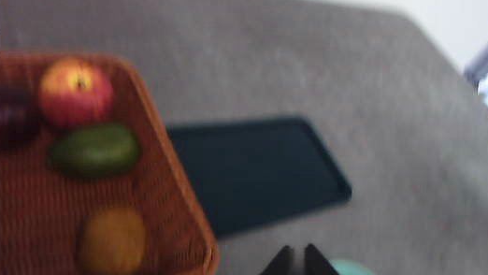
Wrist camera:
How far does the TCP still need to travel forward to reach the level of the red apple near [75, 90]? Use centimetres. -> Roughly 30.6 cm ahead of the tips.
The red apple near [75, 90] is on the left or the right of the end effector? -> Left, no doubt.
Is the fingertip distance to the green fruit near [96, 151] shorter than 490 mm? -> yes
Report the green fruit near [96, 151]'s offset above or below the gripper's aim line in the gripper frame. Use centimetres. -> Move the gripper 6.7 cm down.
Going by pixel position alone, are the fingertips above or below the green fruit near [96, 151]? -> In the photo, the fingertips are below the green fruit near [96, 151].
